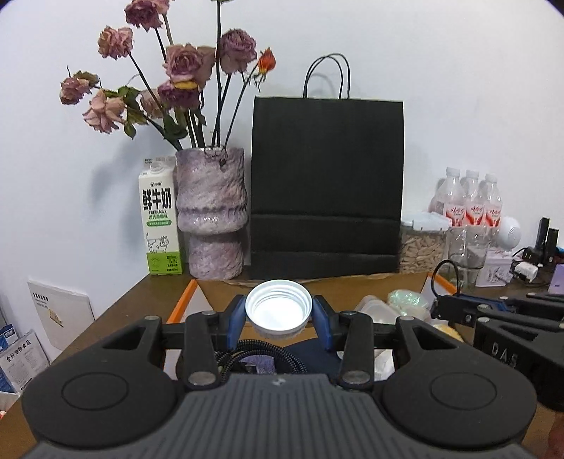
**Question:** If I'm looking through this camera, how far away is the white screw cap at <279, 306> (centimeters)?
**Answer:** I'd estimate 14.7 cm.

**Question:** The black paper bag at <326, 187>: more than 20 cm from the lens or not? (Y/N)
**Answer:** Y

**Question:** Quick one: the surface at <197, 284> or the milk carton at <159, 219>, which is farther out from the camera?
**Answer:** The farther one is the milk carton at <159, 219>.

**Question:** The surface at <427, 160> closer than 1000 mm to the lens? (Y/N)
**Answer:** Y

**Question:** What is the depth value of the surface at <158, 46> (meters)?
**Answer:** It's roughly 0.452 m from the lens.

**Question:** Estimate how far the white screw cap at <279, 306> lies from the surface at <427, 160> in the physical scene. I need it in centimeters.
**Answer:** Around 51.1 cm.

